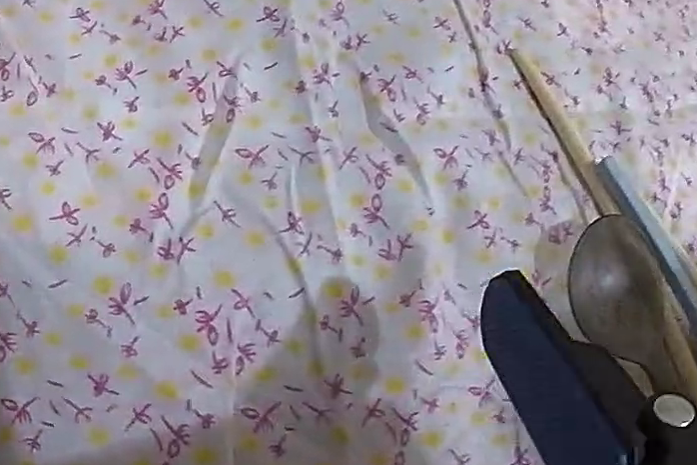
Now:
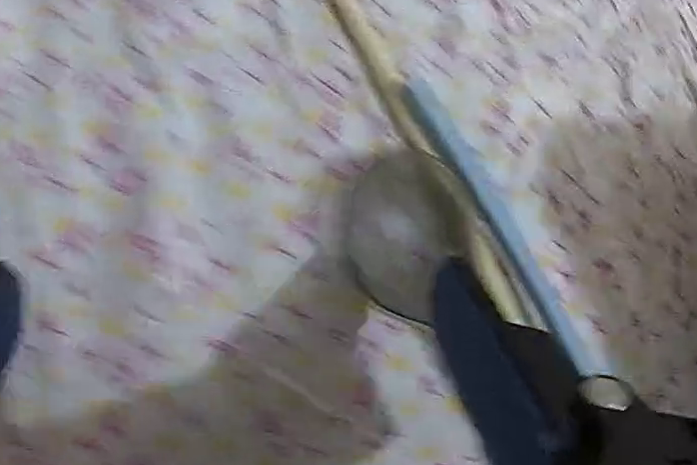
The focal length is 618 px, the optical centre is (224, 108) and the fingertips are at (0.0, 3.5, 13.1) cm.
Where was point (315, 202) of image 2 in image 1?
[540, 263]
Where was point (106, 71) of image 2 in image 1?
[361, 146]
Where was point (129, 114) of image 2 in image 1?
[384, 186]
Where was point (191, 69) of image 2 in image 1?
[434, 146]
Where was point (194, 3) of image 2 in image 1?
[428, 86]
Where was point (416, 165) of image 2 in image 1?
[612, 231]
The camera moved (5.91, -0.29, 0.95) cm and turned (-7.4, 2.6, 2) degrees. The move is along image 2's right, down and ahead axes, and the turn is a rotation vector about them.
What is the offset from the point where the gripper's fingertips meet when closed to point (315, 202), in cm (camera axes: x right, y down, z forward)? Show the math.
Match in image 1: (540, 263)
Lens distortion: too large to triangulate
Estimated depth ≈ 14.7 cm
Right of the camera = (x - centre x) × depth / focal length = (315 - 224) × 14.7 / 618 = 2.2 cm
Down from the camera = (y - centre y) × depth / focal length = (202 - 108) × 14.7 / 618 = 2.2 cm
Offset = (right, down, depth) - fingertips = (2.2, 2.2, 14.7) - (0.0, 3.5, 13.1) = (2.2, -1.3, 1.6) cm
Would closing now pinch that exact spot? no
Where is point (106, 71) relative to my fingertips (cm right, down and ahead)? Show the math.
Match in image 1: (361, 146)
Lens distortion: small
With the camera's turn undone = (361, 146) rotated by (7.4, -2.6, -2) degrees = (332, 62)
Parallax in x = 332 - 106 = 226 px
Pixels from centre = 332 - 224 = 108 px
Depth = (focal length × move right - pixels from centre × move ahead) / parallax = (618 × 5.91 - 108 × 0.95) / 226 = (3652.38 - 102.6) / 226 = 3549.78 / 226 = 15.7 cm
Right of the camera = (x - centre x) × depth / focal length = (106 - 224) × 15.7 / 618 = -3.0 cm
Down from the camera = (y - centre y) × depth / focal length = (71 - 108) × 15.7 / 618 = -0.9 cm
Offset = (right, down, depth) - fingertips = (-3.0, -0.9, 15.7) - (0.0, 3.5, 13.1) = (-3.0, -4.4, 2.6) cm
Would closing now pinch that exact spot? no
